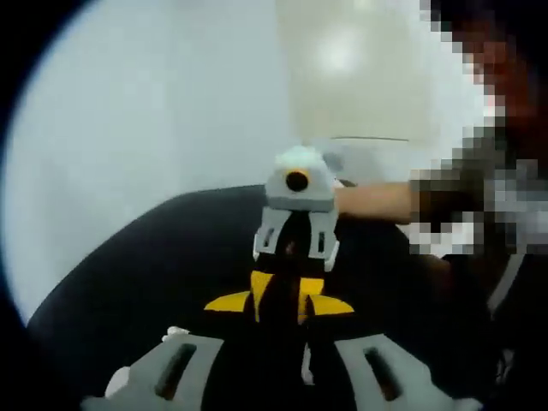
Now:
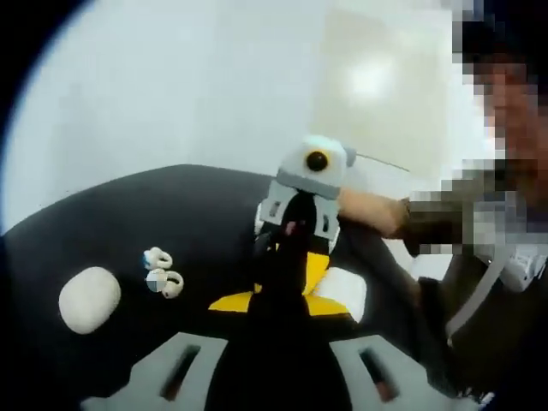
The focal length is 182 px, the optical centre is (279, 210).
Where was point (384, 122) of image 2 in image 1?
[367, 97]
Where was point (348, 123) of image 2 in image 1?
[331, 109]
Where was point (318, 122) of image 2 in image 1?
[300, 116]
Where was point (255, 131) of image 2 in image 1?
[236, 144]
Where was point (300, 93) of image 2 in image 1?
[272, 91]
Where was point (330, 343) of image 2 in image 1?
on the gripper
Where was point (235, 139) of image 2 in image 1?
[218, 158]
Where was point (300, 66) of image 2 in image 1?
[264, 62]
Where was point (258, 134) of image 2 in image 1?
[240, 147]
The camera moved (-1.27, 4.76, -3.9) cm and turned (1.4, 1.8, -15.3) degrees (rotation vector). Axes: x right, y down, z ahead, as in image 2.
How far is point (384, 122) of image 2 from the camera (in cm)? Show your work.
Same point in image 1: (367, 97)
Lens distortion: too large to triangulate
Estimated depth ≈ 56.1 cm
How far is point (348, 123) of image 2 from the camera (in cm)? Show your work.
Same point in image 1: (331, 109)
Lens distortion: too large to triangulate
Estimated depth ≈ 58.9 cm
